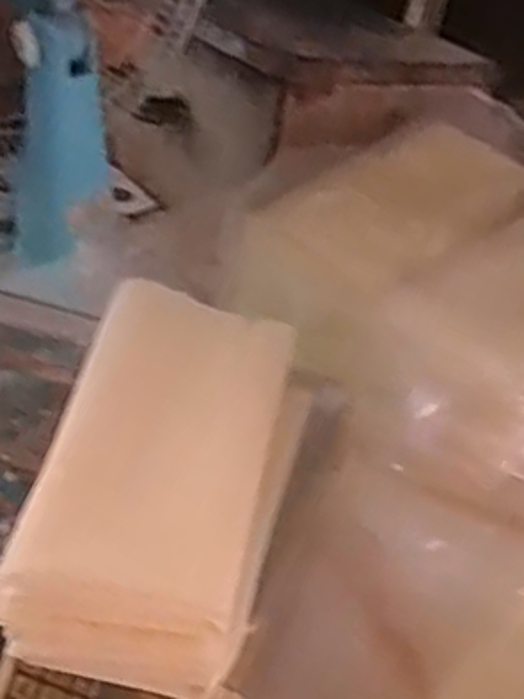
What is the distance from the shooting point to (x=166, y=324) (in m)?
0.626

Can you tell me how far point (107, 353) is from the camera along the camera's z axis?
604 millimetres

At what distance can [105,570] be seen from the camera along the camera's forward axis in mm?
490

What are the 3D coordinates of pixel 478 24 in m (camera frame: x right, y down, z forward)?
(0.289, -0.434, 1.523)

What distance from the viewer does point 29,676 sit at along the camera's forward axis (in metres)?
0.549

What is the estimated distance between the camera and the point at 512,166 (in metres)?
0.929

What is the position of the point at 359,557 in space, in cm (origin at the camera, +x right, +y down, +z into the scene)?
(6.6, 14.2, 69.7)

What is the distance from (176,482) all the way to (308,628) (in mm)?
194

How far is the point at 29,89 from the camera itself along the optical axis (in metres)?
0.803

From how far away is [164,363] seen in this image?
1.940 feet

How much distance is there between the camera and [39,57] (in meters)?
0.786

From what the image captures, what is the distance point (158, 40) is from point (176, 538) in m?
0.612

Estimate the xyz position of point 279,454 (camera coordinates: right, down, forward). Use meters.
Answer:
(0.010, 0.065, 0.627)

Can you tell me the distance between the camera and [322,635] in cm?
65.4

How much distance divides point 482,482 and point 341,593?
13.9cm
